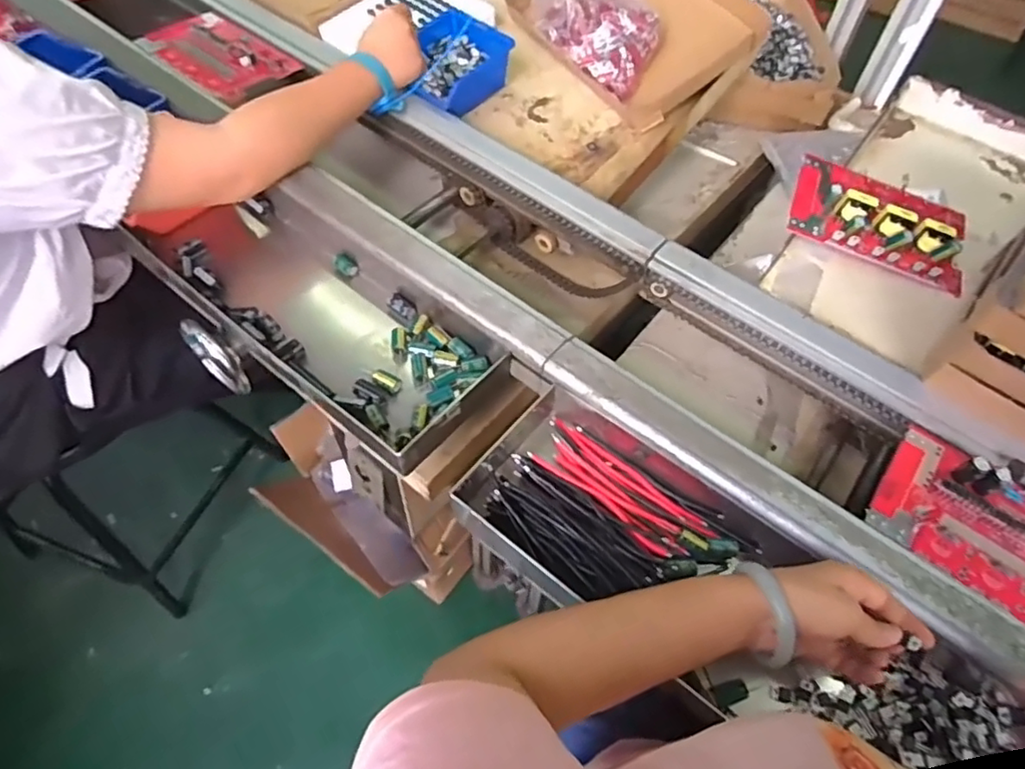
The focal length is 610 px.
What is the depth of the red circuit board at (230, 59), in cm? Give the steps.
Edges: (137, 41), (304, 72)
Actual size ≈ 23.3 cm
Apparent size = √((304 − 137)² + (72 − 41)²) = 170 px
Depth = focal length × actual size / apparent size = 610 × 23.3 / 170 = 83.6 cm
